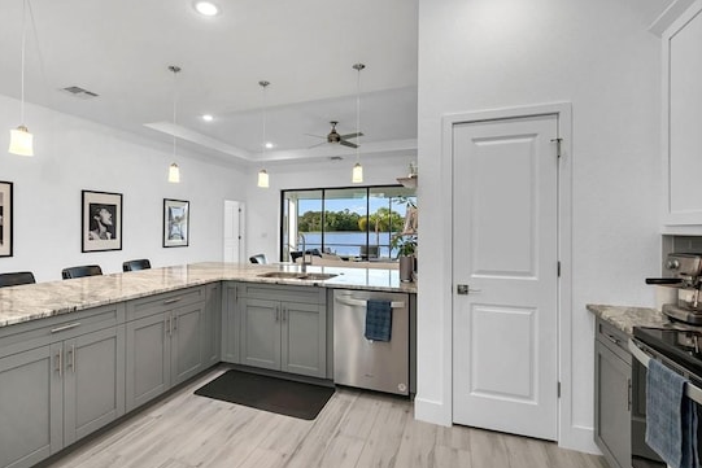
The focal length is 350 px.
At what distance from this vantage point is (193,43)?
9.91 ft

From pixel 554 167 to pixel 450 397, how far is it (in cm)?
165

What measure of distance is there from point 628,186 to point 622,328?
896 millimetres

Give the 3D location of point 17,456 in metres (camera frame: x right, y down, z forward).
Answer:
(-1.69, 1.13, 1.67)

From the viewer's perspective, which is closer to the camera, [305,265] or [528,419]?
[528,419]

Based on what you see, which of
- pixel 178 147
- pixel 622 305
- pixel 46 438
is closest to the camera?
pixel 46 438

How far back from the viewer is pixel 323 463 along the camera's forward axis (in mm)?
2011

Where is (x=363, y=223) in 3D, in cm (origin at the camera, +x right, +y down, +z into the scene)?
(29, -26, 873)

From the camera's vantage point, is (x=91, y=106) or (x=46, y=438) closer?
(x=46, y=438)

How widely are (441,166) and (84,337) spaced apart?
2.51 metres

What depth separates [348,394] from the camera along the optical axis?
9.56 ft

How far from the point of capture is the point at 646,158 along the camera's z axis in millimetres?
2155

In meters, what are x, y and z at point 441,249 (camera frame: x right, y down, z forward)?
(0.62, 0.11, 2.46)

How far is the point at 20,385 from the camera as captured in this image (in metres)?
1.68

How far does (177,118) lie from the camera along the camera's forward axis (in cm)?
519

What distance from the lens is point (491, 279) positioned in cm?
237

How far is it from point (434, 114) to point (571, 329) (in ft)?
5.37

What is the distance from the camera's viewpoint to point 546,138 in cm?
228

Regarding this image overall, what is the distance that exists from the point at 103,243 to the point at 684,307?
20.5 ft

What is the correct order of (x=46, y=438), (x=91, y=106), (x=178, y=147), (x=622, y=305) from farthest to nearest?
(x=178, y=147), (x=91, y=106), (x=622, y=305), (x=46, y=438)

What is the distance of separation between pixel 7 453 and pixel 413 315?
2499 mm

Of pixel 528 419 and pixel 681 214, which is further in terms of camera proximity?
pixel 528 419

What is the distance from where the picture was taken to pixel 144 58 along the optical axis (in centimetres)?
324
